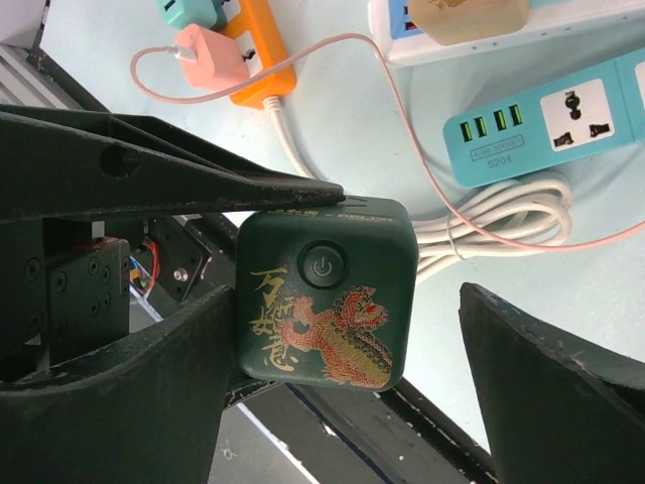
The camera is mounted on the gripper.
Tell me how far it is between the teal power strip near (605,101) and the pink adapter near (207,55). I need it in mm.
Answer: Measured point to point, the teal power strip near (605,101) and the pink adapter near (207,55) are 261mm apart.
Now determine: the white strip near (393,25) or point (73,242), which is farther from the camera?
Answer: Checking the white strip near (393,25) against point (73,242), the farther from the camera turns out to be the white strip near (393,25).
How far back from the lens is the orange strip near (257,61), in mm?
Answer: The orange strip near (257,61) appears at a camera distance of 343mm.
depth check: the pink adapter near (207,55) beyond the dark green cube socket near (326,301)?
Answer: yes
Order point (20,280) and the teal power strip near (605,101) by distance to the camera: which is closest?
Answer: Checking point (20,280) against the teal power strip near (605,101), the one with less depth is point (20,280).
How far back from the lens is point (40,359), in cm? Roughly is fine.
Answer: Measured from the camera, point (40,359) is 13cm away.
